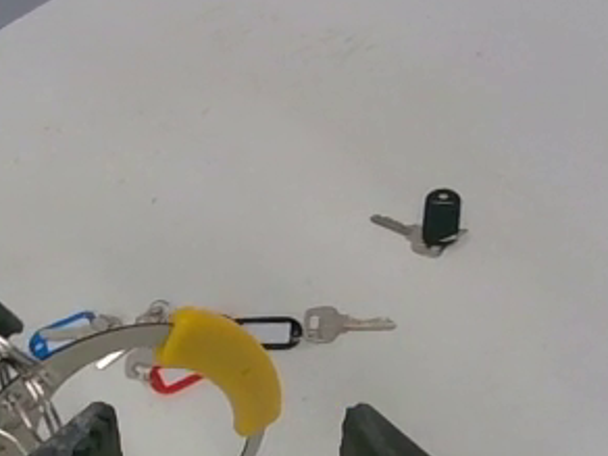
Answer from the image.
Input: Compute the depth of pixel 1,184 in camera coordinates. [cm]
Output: 59.8 centimeters.
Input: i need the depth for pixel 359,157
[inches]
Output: 22.1 inches.
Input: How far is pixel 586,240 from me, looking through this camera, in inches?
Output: 19.3 inches.
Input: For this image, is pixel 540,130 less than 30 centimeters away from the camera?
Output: No.
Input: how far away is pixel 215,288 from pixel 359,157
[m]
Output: 0.138 meters.
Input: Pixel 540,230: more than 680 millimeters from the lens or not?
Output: No.
